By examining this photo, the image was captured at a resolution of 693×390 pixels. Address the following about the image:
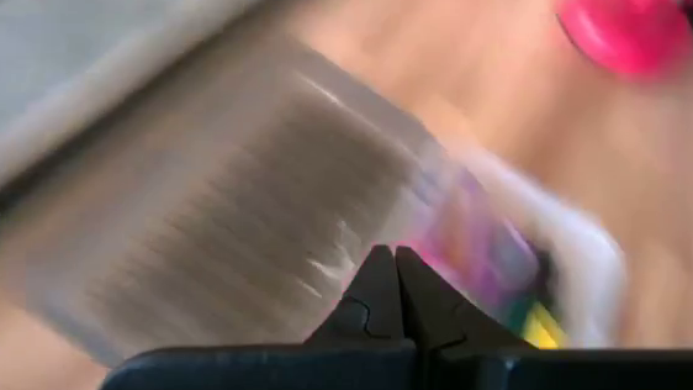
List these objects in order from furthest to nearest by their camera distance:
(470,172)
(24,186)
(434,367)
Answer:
(470,172) > (24,186) > (434,367)

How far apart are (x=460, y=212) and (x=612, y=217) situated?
5.34 inches

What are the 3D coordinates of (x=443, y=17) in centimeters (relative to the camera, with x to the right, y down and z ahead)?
(9.8, -17.9, 40.0)

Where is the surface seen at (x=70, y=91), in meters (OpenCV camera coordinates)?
(-0.189, -0.071, 0.281)

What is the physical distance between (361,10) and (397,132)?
14.4 cm

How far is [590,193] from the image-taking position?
322 millimetres

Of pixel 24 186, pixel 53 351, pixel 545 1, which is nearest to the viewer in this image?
pixel 53 351

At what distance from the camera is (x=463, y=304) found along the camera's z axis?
71 mm

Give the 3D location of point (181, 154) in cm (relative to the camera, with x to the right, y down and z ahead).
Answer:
(-11.0, -2.7, 27.4)

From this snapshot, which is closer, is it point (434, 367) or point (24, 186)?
point (434, 367)

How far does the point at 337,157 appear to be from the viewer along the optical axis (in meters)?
0.29

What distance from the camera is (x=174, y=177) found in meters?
0.26

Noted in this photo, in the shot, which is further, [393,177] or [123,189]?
[393,177]

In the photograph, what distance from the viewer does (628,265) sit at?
294mm

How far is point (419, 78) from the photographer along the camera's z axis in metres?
0.35

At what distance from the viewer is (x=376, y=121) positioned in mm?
319

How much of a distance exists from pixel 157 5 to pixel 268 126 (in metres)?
0.15

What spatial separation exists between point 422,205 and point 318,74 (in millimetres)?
140

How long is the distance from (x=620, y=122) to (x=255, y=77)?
0.34m

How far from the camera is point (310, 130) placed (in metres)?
0.30

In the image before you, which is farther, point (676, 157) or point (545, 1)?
point (545, 1)

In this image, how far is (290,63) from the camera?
13.08 inches

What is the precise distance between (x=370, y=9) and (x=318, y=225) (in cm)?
23.6
